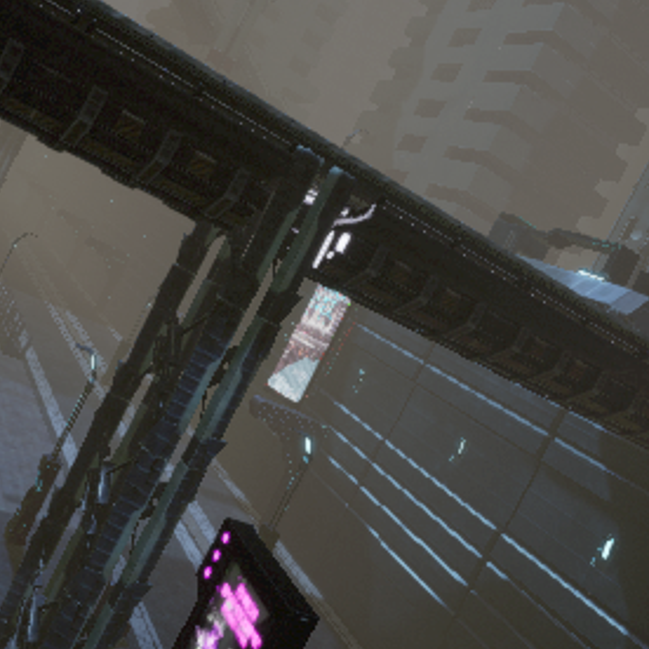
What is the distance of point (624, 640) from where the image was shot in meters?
20.5

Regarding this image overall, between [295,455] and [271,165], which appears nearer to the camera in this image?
[271,165]

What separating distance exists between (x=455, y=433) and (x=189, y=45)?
47.9 m

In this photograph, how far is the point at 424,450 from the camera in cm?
2751

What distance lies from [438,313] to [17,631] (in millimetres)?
10355

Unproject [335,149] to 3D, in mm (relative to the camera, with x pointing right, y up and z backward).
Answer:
(100, 2762, -11629)

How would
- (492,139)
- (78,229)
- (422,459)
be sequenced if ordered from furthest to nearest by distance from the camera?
(78,229), (492,139), (422,459)

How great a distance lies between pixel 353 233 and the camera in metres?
14.1

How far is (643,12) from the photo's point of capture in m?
54.7

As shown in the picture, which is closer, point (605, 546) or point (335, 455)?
point (605, 546)

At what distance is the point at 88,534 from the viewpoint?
13985mm

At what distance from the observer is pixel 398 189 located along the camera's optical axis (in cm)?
1245

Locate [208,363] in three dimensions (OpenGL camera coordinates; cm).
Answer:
(-213, -63, -1326)

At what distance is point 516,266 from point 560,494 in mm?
10036

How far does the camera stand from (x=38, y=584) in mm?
14986

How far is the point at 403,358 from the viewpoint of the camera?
29.5m

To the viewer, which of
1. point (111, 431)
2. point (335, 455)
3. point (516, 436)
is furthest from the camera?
point (335, 455)

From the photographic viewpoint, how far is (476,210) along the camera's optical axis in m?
54.6

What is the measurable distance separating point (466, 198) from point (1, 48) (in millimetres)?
46764

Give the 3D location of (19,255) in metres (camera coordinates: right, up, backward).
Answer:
(-26.16, 6.01, -60.70)

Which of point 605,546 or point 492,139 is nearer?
point 605,546

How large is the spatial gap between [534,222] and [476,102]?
31.0ft

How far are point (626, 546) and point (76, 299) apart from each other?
4379cm
